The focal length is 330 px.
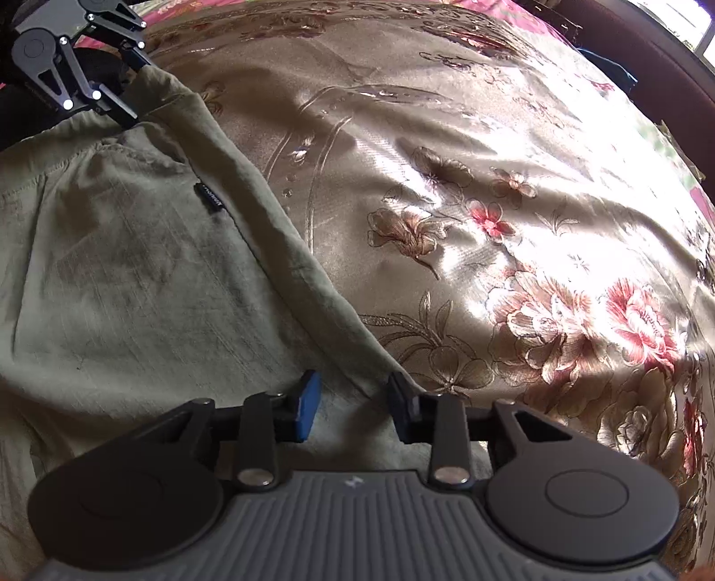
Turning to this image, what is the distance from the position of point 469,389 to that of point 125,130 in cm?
28.3

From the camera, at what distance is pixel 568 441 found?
61 millimetres

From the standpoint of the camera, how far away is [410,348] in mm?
165

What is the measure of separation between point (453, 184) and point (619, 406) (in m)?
0.200

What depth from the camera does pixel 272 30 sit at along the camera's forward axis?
0.926 ft

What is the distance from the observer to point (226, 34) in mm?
278

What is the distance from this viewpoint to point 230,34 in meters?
0.278

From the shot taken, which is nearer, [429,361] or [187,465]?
[187,465]

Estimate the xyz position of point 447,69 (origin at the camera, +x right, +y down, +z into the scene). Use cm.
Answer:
(10.3, -25.6, 28.9)

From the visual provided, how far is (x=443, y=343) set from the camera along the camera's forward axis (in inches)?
6.54

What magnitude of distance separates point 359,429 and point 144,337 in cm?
10.4

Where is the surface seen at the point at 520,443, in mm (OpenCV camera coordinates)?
(38, 32, 64)

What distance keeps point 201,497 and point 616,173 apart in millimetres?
462

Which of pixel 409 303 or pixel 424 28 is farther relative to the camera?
pixel 424 28

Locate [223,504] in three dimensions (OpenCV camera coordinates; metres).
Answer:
(-0.023, 0.036, 0.048)

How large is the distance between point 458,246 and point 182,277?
6.35 inches

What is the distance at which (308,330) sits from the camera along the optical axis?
0.145 m

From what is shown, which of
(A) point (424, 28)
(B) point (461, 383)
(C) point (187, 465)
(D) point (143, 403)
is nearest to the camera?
(C) point (187, 465)

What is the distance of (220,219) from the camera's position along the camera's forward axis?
15.2 cm

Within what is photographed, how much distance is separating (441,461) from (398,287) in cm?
12.6

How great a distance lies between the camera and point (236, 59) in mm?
235

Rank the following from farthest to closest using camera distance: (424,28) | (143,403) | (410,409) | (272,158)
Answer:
(424,28) → (272,158) → (143,403) → (410,409)

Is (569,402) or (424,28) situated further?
(424,28)
